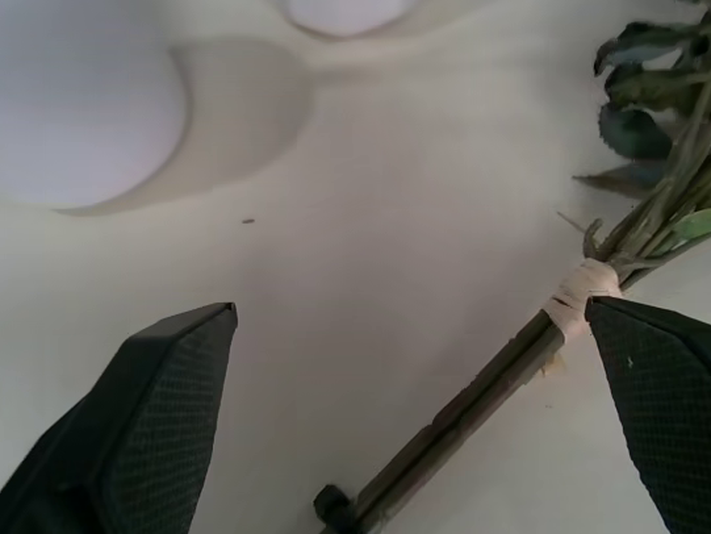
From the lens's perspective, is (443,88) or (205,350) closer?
(205,350)

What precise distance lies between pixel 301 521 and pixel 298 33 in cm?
18.0

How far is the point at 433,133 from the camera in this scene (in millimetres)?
189

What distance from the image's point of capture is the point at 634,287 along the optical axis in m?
0.158

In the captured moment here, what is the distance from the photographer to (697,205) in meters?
0.138

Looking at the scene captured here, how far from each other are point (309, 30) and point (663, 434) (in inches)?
7.68

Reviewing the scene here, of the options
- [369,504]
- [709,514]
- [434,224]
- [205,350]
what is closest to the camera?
[709,514]

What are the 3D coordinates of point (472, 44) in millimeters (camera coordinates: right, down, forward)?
(46, -89, 204)

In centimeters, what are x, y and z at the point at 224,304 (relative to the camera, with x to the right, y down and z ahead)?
(-2.5, 0.7, 9.8)

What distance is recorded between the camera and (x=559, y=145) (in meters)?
0.181

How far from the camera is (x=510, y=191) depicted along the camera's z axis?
17.5cm

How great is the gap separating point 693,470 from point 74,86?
0.163 m

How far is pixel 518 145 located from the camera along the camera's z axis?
0.183 m

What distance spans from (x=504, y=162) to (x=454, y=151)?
1.8cm

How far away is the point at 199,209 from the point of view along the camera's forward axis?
185 mm

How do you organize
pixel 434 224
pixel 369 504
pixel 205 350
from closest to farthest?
pixel 205 350
pixel 369 504
pixel 434 224

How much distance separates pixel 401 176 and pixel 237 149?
0.062 metres

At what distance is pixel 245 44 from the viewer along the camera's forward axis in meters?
0.214

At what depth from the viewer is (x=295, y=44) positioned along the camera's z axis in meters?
0.211

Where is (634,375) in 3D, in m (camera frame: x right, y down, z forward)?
(0.046, 0.018, 0.084)

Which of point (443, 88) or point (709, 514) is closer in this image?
point (709, 514)

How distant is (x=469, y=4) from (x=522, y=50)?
0.032 metres

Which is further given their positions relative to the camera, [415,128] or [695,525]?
[415,128]
